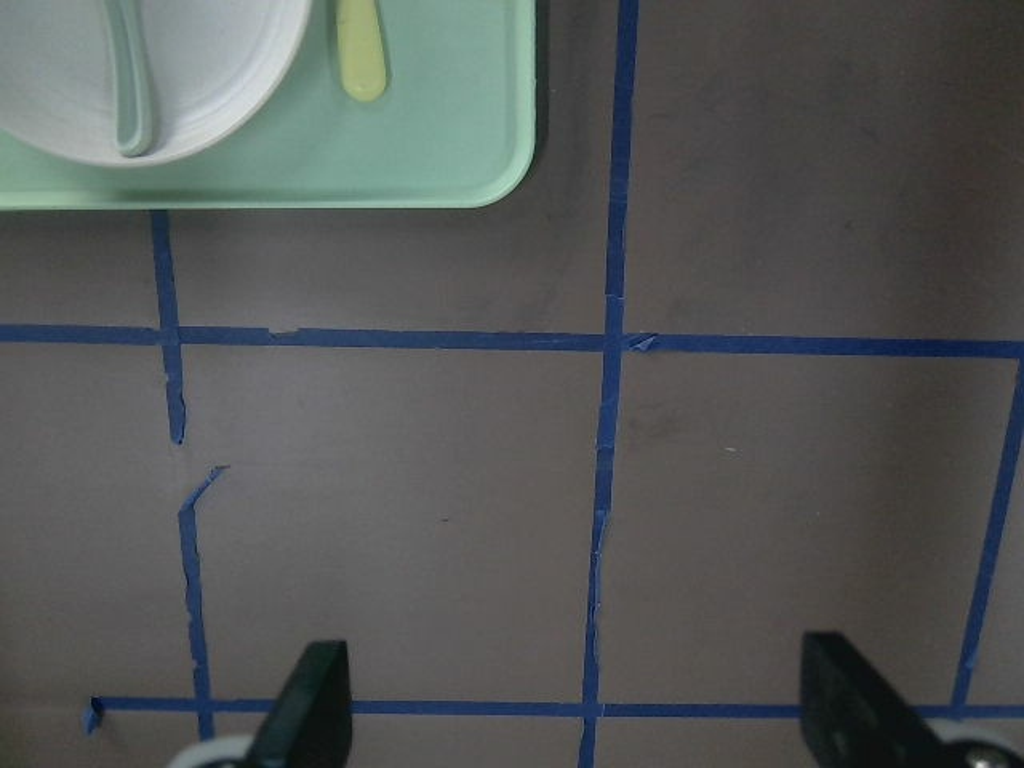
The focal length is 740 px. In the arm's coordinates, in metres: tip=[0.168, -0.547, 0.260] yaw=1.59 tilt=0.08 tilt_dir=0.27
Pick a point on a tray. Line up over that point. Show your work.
Tray: at (445, 140)
Where the gripper would land: (530, 404)
Offset right in the image ≈ -0.040 m
Offset up in the image ≈ 0.143 m
Image right, in the arm's axes = (cos(yaw), sin(yaw)) = (cos(1.59), sin(1.59)) = (-0.019, 1.000)
Image up, in the arm's axes = (-sin(yaw), cos(yaw)) = (-1.000, -0.019)
Move = offset right × image right + offset up × image up = -0.040 × (-0.019, 1.000) + 0.143 × (-1.000, -0.019) = (-0.142, -0.043) m
Goal = tip + move = (0.168, -0.547) + (-0.142, -0.043) = (0.026, -0.590) m
Length of the move = √((-0.142)² + (-0.043)²) = 0.148 m
Already lined up (within 0.02 m)? 0.148 ≥ 0.02, so no
